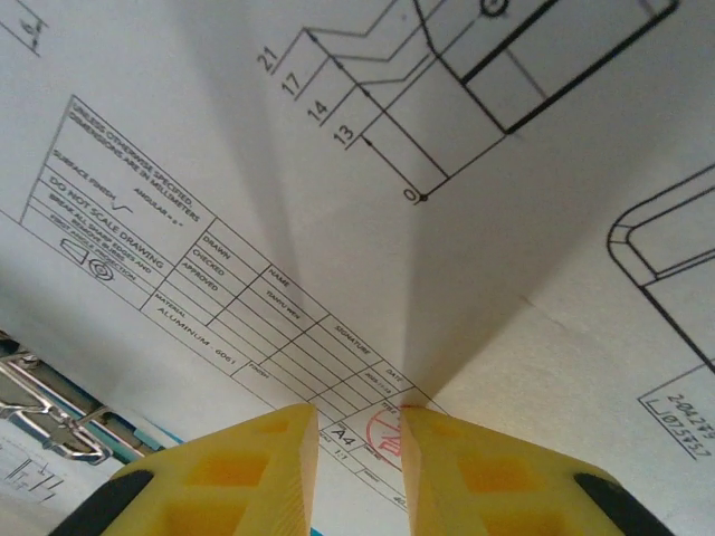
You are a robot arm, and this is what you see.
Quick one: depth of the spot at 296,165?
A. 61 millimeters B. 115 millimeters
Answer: A
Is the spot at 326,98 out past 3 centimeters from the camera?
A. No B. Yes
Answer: B
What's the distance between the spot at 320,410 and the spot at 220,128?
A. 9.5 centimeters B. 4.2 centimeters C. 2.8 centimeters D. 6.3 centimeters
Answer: D
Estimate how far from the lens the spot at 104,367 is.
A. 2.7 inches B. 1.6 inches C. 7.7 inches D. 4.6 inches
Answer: D
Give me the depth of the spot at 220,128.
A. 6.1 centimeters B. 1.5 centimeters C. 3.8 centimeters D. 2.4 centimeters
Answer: A
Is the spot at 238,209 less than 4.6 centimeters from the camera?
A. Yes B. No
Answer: B
